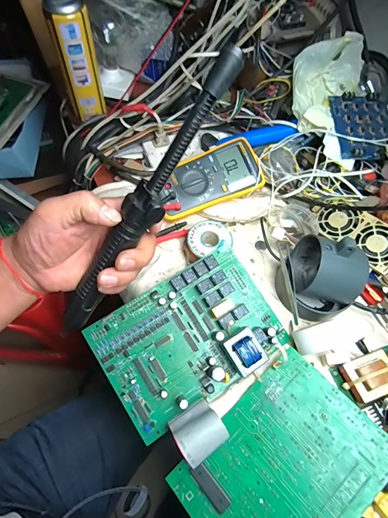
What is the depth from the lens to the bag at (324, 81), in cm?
56.3
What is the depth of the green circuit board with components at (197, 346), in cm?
40.2
